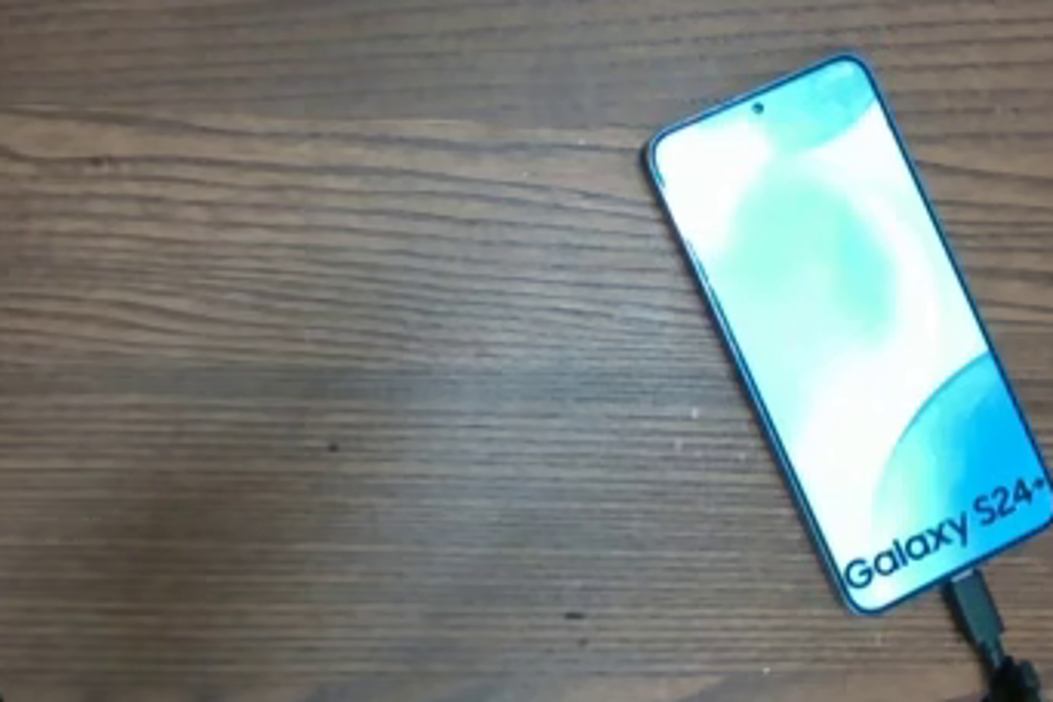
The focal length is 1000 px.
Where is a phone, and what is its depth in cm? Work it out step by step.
Location: (786, 180)
Edge pixels: (749, 96), (960, 571)
Span in pixels = sqrt((960 - 749)**2 + (571 - 96)**2) = 520 px
Physical span ~ 15.6 cm
Depth = focal length * physical span / span in pixels = 1000 * 15.6 / 520 = 30.0 cm
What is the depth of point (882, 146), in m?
0.300
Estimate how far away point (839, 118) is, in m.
0.299
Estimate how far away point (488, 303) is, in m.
0.294
